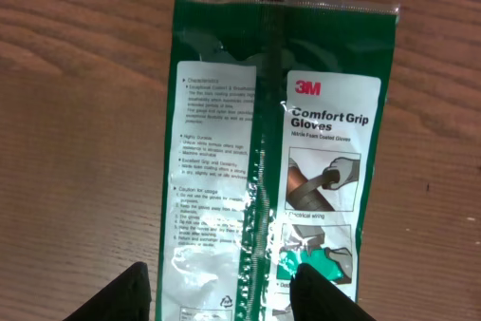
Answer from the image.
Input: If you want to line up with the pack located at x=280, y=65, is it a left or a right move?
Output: right
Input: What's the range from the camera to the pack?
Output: 18.7 cm
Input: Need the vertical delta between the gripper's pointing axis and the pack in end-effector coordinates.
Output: up: 4.8 cm
